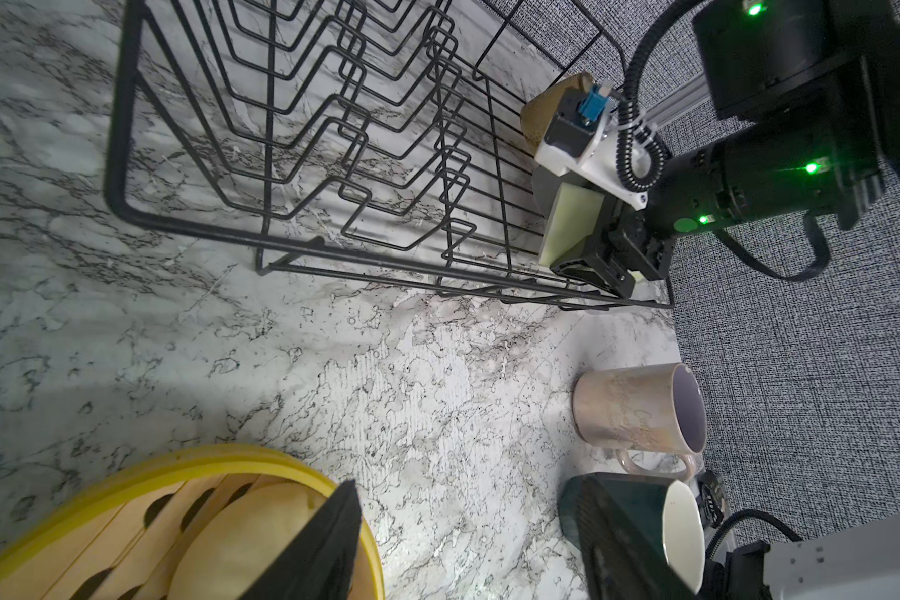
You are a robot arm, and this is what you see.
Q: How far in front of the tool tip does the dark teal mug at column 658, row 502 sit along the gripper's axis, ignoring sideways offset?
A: 122 millimeters
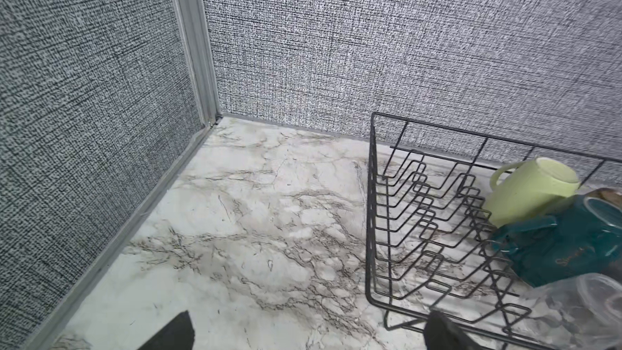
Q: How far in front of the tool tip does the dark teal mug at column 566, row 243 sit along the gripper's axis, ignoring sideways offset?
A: 160 millimeters
